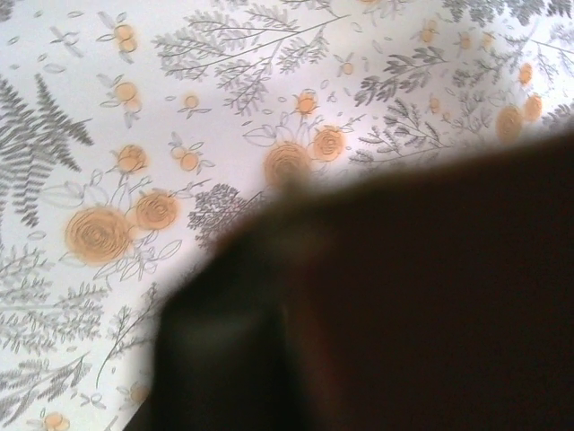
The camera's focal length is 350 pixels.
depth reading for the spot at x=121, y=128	9 inches
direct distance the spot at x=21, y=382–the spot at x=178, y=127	8 inches
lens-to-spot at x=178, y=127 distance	10 inches
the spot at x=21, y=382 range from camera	9 inches
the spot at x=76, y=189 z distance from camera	9 inches
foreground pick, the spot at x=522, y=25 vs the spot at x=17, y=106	the spot at x=17, y=106
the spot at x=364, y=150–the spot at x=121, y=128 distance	8 inches
